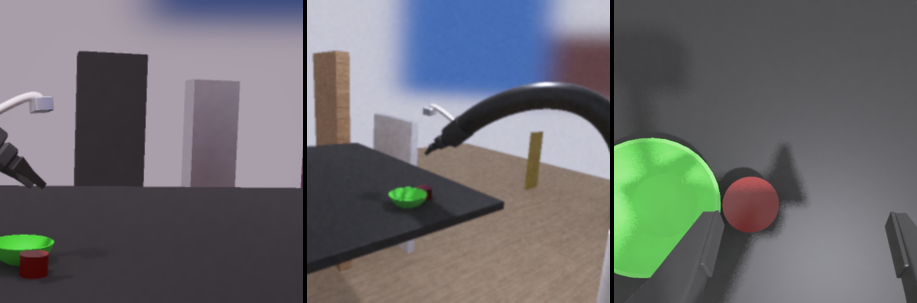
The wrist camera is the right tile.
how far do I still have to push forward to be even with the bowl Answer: Roughly 3.3 inches
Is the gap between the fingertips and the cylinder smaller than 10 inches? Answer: Yep
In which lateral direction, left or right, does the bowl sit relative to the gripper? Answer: Left
